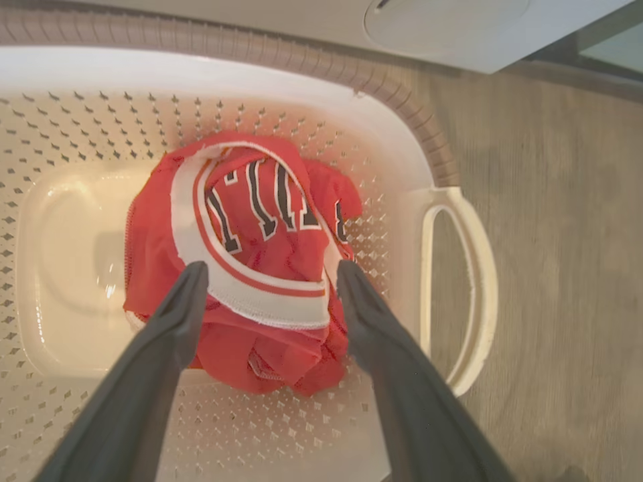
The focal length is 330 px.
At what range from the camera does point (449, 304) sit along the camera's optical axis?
1.321ft

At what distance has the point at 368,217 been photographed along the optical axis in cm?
23.1

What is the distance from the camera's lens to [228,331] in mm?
198

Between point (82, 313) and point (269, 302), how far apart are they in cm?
19.2

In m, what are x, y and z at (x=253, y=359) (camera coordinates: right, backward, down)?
(-0.045, -0.214, 0.077)

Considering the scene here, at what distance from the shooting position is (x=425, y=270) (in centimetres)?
20.0

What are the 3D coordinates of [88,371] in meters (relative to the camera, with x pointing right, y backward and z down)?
(-0.196, -0.258, 0.111)

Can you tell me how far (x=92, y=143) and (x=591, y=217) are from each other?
0.60 metres

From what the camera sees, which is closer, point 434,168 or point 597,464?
point 434,168

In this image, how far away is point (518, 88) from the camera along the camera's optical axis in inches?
17.20

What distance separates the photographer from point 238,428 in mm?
230

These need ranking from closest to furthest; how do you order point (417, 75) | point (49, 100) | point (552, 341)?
point (49, 100), point (417, 75), point (552, 341)

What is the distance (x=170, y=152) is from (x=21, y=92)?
86 millimetres

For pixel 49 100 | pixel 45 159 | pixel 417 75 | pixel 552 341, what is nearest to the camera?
pixel 49 100

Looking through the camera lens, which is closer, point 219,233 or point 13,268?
point 219,233

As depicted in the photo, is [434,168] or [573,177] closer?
[434,168]

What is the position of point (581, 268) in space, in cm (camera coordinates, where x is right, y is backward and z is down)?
(35.0, -48.3, 3.7)

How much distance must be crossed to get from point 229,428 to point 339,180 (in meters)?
0.19

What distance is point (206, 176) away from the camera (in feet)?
0.64

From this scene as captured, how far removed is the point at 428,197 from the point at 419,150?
26mm

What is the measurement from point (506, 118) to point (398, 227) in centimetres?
32.2

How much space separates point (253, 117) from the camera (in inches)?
7.67

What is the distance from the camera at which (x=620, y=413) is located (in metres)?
0.53
